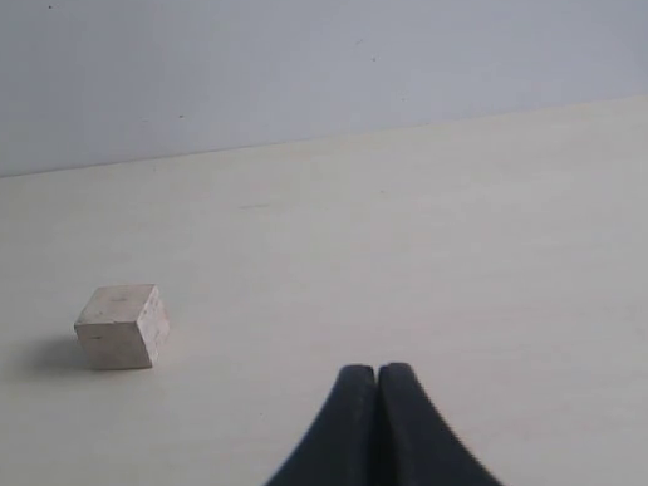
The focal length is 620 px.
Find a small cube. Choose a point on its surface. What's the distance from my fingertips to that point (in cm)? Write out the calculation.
Where the fingertips would meet: pixel (376, 411), depth ≈ 12.0 cm
Small cube: pixel (123, 325), depth ≈ 37.5 cm
Forward = object depth − fingertip depth = 37.5 − 12.0 = 25.5 cm
Right of the fingertips ≈ -14.9 cm
Down from the fingertips ≈ 1.9 cm
Straight-line distance = √(forward² + right² + down²) = √(25.5² + (-14.9)² + 1.9²) = 29.6 cm
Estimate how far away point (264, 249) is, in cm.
49.9
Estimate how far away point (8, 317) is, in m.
0.45
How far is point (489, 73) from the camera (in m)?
0.66
